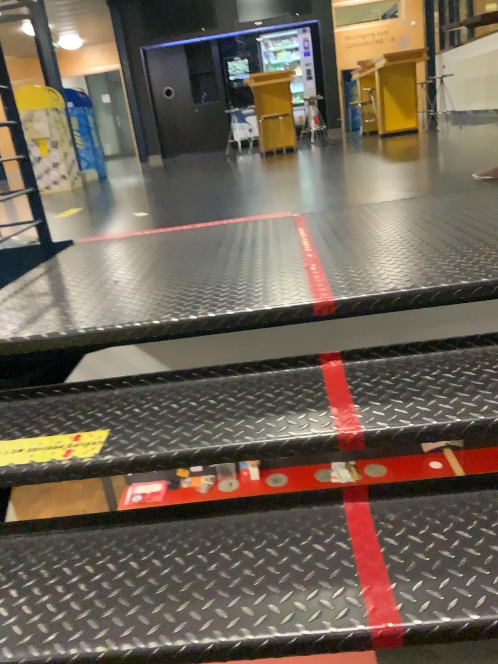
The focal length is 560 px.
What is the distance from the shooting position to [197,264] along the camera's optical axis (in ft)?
5.84

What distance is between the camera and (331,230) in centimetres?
197

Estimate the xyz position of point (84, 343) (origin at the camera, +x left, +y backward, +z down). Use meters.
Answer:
(0.40, -1.36, 0.03)

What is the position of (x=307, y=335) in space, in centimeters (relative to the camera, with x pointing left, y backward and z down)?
(-24, -230, 1)

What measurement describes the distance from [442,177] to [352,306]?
192 centimetres

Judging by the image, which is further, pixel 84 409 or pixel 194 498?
pixel 84 409

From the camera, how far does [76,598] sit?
1.00m

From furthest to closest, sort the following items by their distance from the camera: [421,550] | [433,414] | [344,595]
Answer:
[433,414], [421,550], [344,595]

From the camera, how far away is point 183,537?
1107mm

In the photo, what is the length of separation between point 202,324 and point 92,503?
1.51ft

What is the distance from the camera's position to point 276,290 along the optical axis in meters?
1.43

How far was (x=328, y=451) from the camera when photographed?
110cm

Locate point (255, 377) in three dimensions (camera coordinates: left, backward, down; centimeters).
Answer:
(-1, -134, 11)

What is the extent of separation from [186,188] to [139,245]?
1619 mm

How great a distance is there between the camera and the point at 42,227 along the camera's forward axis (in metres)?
2.56

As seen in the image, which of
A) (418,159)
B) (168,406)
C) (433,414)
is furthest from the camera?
(418,159)

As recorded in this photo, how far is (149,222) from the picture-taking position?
263cm

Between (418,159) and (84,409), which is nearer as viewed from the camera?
(84,409)

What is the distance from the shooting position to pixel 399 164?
3.51m

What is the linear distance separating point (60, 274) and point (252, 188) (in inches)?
65.4

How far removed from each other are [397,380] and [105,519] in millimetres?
695

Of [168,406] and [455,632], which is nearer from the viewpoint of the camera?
[455,632]

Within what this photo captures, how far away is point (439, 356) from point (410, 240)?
50 cm
